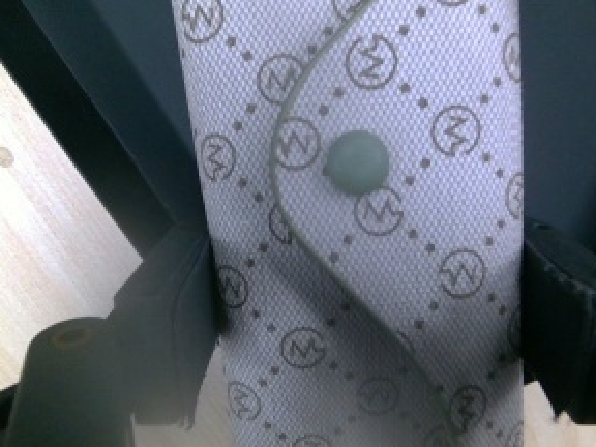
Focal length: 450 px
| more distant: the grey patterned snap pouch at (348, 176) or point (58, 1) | Point (58, 1) |
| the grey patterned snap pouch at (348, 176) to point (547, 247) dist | 4 centimeters |
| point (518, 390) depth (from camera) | 7 centimeters |
